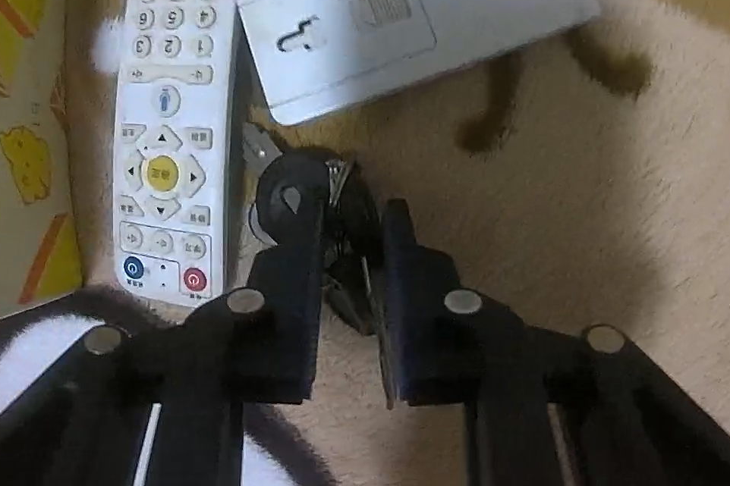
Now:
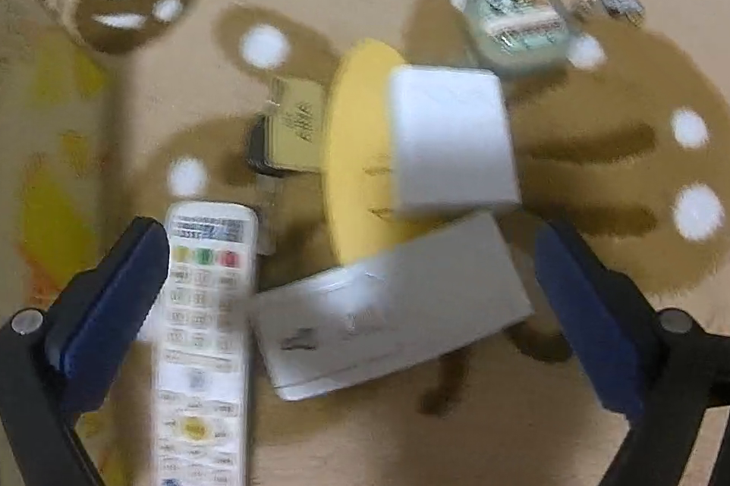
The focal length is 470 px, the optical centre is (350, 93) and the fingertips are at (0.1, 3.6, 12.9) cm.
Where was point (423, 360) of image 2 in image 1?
[466, 62]
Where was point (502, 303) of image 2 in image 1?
out of view
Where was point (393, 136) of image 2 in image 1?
out of view
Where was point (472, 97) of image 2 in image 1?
out of view
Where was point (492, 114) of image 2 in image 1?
out of view
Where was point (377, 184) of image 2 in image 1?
out of view
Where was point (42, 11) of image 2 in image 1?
out of view
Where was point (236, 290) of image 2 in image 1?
out of view
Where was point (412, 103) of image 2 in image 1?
out of view
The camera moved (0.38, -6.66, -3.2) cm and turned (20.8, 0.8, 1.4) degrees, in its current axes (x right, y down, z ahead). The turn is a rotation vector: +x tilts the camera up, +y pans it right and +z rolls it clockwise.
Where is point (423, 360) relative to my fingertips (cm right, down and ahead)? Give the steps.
In image 1: (466, 62)
Lens distortion: too large to triangulate
Depth by eye: about 16.1 cm
Right of the camera: about 2.8 cm
Down from the camera: about 10.5 cm
Offset = (right, down, depth) - fingertips = (2.8, 10.5, 16.1) - (0.1, 3.6, 12.9) = (2.7, 6.9, 3.2) cm
If I closed now, would that point be between the fingertips? no
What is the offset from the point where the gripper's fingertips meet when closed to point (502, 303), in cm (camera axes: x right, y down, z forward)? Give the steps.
In image 1: out of view, so can't triangulate
Depth by eye: about 16.5 cm
Right of the camera: about 6.0 cm
Down from the camera: about 8.3 cm
Offset = (right, down, depth) - fingertips = (6.0, 8.3, 16.5) - (0.1, 3.6, 12.9) = (5.9, 4.7, 3.6) cm
If I closed now, would that point be between the fingertips? no
